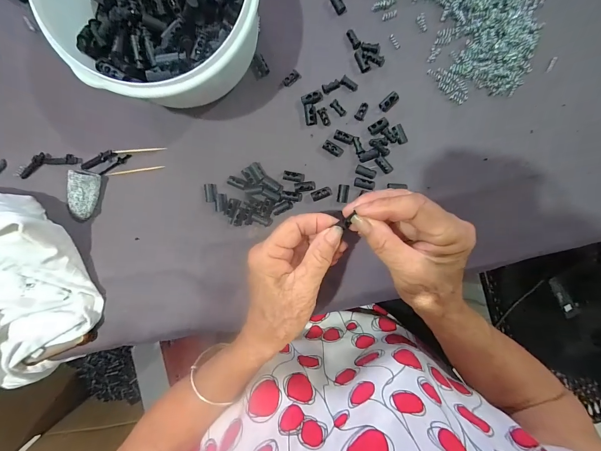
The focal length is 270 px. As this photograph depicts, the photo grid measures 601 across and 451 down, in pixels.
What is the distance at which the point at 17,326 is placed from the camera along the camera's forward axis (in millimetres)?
289

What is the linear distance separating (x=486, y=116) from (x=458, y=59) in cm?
6.1

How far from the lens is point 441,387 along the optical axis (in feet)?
0.798

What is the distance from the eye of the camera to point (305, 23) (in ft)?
0.859

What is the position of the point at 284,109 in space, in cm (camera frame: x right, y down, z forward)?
(-1.6, -11.6, 27.4)

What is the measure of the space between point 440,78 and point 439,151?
6.8 cm

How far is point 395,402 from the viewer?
0.210 meters

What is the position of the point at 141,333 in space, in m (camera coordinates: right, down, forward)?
(-0.172, 0.116, 0.296)

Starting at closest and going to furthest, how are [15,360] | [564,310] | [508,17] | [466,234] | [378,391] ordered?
1. [466,234]
2. [378,391]
3. [508,17]
4. [15,360]
5. [564,310]

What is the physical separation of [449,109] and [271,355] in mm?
279

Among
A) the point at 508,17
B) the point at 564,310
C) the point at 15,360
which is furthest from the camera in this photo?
the point at 564,310

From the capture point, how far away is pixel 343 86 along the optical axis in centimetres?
27.0

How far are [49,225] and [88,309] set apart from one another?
93 millimetres

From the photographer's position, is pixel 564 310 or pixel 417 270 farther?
pixel 564 310

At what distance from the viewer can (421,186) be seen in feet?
0.916

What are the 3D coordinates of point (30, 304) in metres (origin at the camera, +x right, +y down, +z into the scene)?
(-0.263, 0.077, 0.268)

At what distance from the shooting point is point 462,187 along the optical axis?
280mm

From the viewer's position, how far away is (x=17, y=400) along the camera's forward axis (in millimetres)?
613

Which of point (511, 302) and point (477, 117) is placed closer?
point (477, 117)

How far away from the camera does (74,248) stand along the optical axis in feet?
0.906

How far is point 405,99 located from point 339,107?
6.6 cm

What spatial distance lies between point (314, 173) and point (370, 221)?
98 mm
